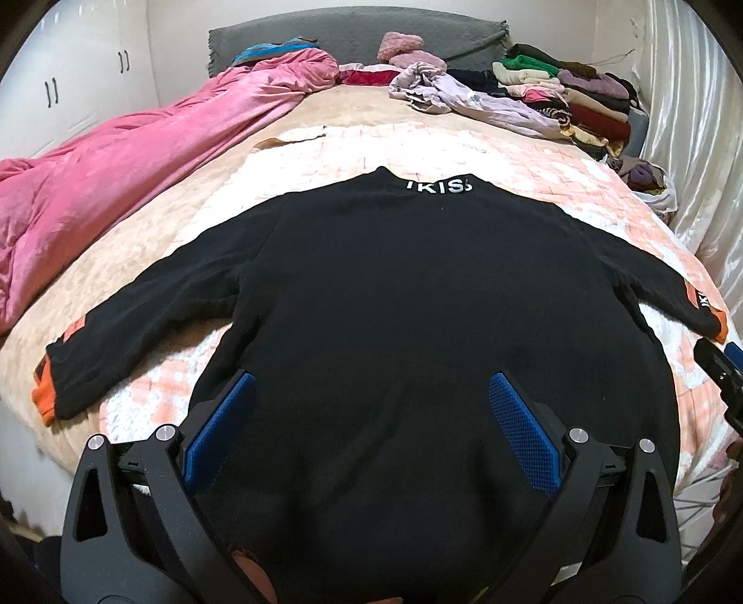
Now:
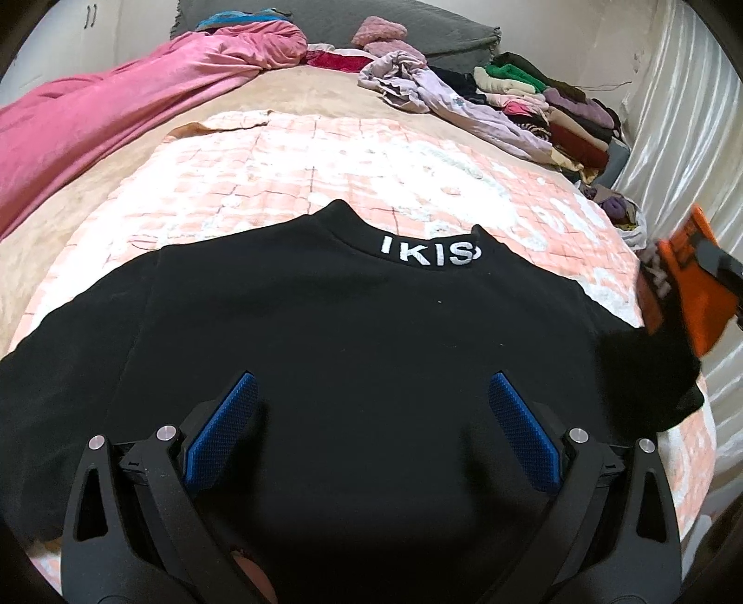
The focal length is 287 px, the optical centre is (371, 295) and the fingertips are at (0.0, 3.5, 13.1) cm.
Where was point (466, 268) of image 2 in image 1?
[461, 194]
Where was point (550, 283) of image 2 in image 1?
[530, 204]
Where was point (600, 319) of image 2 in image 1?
[578, 228]
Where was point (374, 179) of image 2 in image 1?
[405, 159]
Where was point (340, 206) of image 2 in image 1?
[382, 170]
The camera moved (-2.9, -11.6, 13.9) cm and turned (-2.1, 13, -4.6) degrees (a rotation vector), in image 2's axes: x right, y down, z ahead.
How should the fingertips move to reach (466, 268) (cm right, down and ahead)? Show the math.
Same point in image 1: (461, 194)
Lens distortion: too large to triangulate
Depth by eye ≈ 21.7 cm
Right of the camera ≈ 7.5 cm
Down from the camera ≈ -2.2 cm
From the fingertips = (right, down, depth) − fingertips = (7.5, -2.2, 21.7) − (0.0, 3.5, 13.1) = (7.5, -5.7, 8.6) cm
Between the fingers? no
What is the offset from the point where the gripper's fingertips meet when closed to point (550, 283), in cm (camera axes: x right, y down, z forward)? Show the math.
Same point in image 1: (530, 204)
Lens distortion: significant, but it mostly cancels in the depth
Corrected for the turn = (530, 204) rotated by (2.1, -13, 4.6) degrees = (461, 211)
Parallax in x = 461 − 550 = -89 px
Pixels from centre = 461 − 371 = 90 px
Depth = (focal length × move right − pixels from centre × move ahead) ÷ parallax = (287 × (-2.9) − 90 × 13.9) ÷ (-89) = (-832.3 − 1251) ÷ (-89) = -2083.3 ÷ (-89) = 23.4 cm
Right of the camera ≈ 17.1 cm
Down from the camera ≈ -1.2 cm
From the fingertips = (right, down, depth) − fingertips = (17.1, -1.2, 23.4) − (0.0, 3.5, 13.1) = (17.1, -4.7, 10.3) cm
Between the fingers? no
